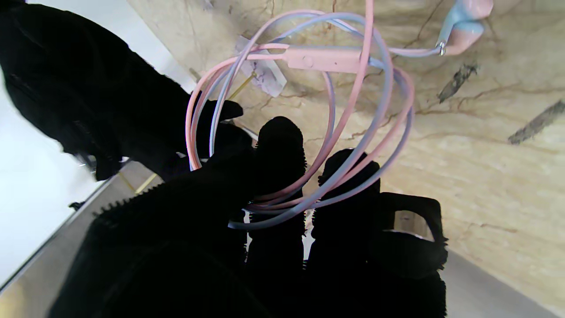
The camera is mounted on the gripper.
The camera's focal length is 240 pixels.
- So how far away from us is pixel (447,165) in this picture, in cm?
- 24.3 cm
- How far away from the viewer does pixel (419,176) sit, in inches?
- 11.6 in
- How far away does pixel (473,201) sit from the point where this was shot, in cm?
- 25.8 cm
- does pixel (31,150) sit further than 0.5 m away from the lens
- Yes
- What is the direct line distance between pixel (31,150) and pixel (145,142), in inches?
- 60.5 in
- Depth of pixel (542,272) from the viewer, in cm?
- 26.6 cm
